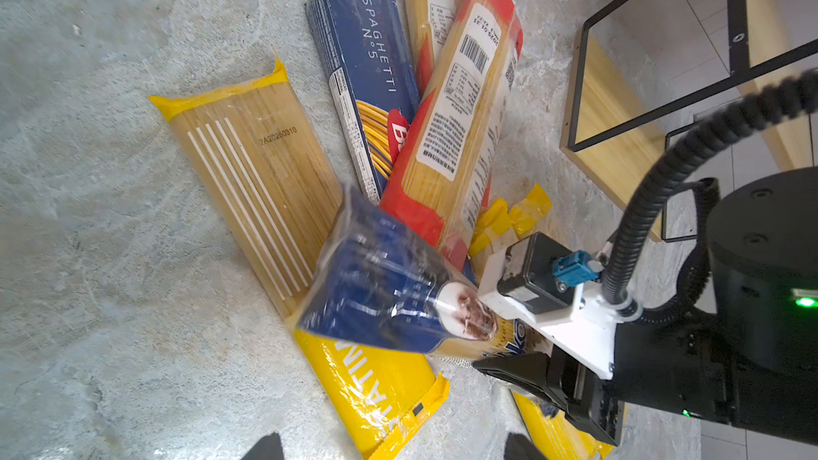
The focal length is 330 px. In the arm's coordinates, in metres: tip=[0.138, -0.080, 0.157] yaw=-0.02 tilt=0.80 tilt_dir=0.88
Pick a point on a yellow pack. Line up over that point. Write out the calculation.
Yellow pack: pixel (248, 140)
Where the gripper would land: (277, 362)
Error right in the image ≈ -0.030 m
Error up in the image ≈ 0.129 m
Image right, in the arm's axes = (cos(yaw), sin(yaw)) = (cos(-0.02), sin(-0.02)) = (1.000, -0.020)
Image up, in the arm's axes = (-sin(yaw), cos(yaw)) = (0.020, 1.000)
Move = error right × image right + error up × image up = -0.030 × (1.000, -0.020) + 0.129 × (0.020, 1.000) = (-0.027, 0.130) m
Goal = tip + move = (0.138, -0.080) + (-0.027, 0.130) = (0.111, 0.050) m
Distance to move = √((-0.027)² + 0.130²) = 0.133 m
Lined up before the move (within 0.02 m)? 0.133 ≥ 0.02, so no
